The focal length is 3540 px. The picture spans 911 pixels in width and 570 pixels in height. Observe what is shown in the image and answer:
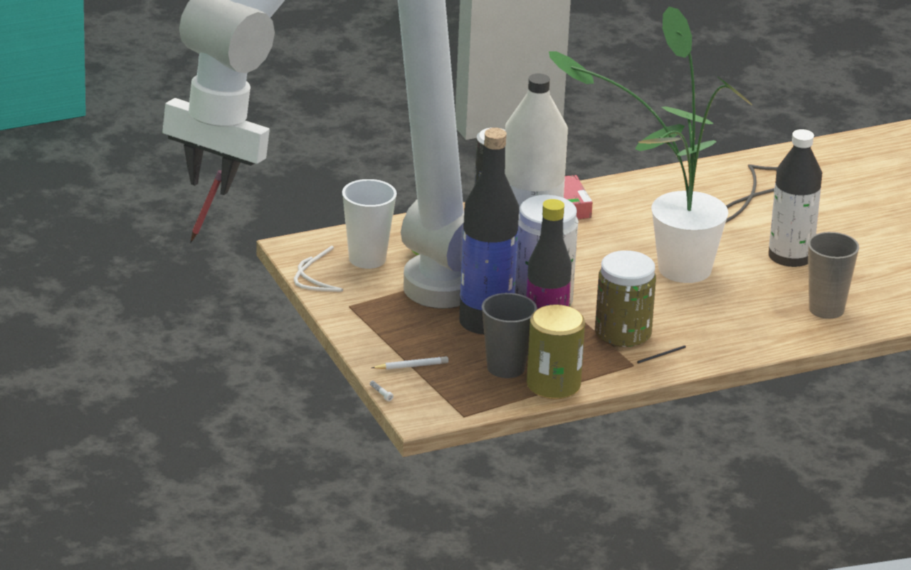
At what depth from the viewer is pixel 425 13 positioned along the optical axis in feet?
15.486

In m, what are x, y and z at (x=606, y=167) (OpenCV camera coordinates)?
(0.300, -0.233, 7.036)

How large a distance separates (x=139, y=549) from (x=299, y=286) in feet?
3.291

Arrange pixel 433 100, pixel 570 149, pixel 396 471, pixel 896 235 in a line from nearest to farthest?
pixel 433 100 → pixel 896 235 → pixel 396 471 → pixel 570 149

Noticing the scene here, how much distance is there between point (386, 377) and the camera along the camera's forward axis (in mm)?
4843

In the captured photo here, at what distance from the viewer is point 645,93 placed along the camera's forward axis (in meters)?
7.307

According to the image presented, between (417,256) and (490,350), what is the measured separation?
26.9 centimetres

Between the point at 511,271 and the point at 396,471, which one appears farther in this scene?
the point at 396,471

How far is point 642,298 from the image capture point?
192.28 inches

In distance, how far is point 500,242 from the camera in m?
4.865

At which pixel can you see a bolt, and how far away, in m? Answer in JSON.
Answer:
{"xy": [382, 391], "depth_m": 4.795}

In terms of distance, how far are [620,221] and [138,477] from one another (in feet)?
4.011

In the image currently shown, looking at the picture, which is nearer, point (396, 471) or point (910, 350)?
point (396, 471)

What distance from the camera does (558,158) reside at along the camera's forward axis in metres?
4.965

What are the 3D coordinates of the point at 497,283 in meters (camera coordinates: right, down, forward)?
(0.058, -0.002, 4.898)

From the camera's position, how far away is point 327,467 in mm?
6107

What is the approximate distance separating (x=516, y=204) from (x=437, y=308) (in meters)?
0.221

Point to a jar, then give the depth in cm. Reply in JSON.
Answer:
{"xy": [625, 298], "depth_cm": 487.9}

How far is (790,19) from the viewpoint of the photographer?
761.8 cm
